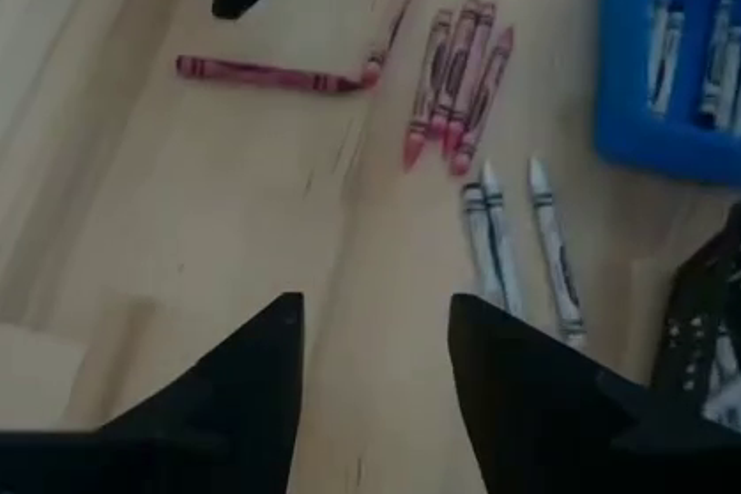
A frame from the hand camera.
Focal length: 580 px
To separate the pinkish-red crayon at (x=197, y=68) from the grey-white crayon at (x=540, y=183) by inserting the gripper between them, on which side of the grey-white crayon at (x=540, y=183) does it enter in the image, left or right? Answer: Left.
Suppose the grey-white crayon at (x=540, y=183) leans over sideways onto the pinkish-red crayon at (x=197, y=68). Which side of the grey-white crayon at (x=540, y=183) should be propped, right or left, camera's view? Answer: Left.
